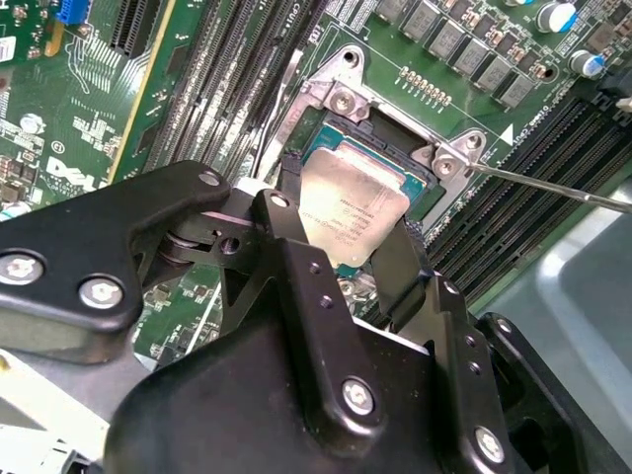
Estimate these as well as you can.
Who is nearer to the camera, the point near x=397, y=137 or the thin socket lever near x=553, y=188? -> the thin socket lever
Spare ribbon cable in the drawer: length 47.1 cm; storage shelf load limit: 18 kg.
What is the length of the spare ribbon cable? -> The spare ribbon cable is 47.1 cm long.
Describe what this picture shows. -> A black robotic gripper reaches over a green circuit board, with a silver-topped processor at a metal-framed socket and rows of dark memory slots on either side.
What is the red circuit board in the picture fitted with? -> The circuit board is green, not red.
